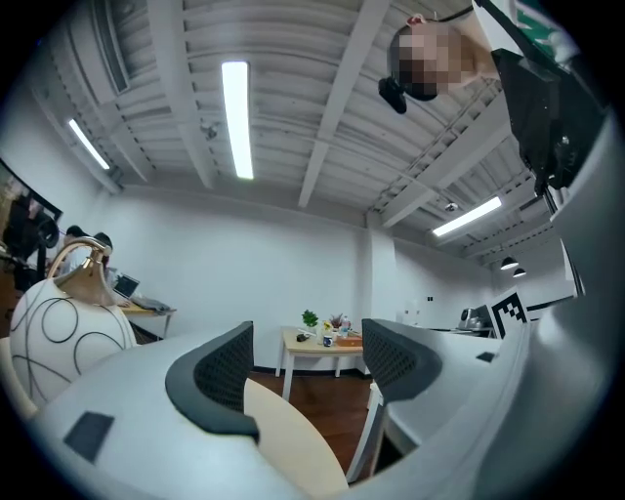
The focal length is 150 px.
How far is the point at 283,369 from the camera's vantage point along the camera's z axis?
177.4cm

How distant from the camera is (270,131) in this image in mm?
1549

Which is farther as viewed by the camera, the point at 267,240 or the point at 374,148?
the point at 267,240

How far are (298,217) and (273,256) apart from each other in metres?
0.82

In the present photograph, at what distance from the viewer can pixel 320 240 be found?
8.343 feet

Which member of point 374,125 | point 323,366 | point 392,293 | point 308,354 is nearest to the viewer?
point 308,354

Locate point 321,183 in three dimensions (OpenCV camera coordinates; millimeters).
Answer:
(195, -1096, 2372)

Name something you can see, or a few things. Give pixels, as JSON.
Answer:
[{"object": "lamp", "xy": [56, 332]}]

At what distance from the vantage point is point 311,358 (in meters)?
1.92

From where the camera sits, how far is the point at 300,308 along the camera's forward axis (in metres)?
2.13

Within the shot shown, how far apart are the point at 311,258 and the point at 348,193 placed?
4.391 feet

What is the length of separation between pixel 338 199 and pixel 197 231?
255.4 centimetres

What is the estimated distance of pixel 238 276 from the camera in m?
2.05

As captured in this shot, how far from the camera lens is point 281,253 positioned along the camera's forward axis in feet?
7.58

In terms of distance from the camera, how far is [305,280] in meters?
2.27

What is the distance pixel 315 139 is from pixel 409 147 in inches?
49.98

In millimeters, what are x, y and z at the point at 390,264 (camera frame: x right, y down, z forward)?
(1462, 300, 2504)

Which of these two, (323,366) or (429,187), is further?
(323,366)
